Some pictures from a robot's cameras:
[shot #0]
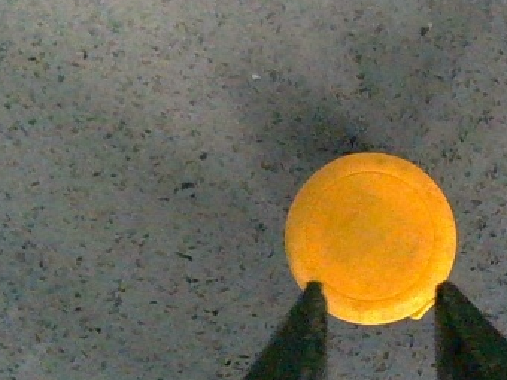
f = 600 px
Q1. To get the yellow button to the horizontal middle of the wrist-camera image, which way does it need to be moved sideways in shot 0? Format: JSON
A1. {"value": "left"}

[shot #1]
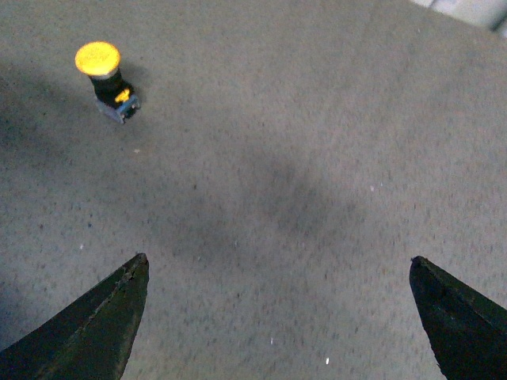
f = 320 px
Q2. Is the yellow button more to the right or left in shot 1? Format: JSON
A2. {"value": "left"}

